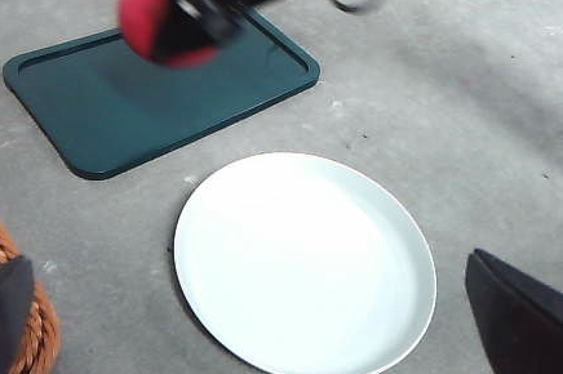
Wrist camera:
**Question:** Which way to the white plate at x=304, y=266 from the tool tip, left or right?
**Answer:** right

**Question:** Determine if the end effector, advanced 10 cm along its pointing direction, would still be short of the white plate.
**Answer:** yep

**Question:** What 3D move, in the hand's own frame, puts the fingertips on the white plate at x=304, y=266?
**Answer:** 3.7 cm to the right, then 17.4 cm down, then 26.1 cm forward

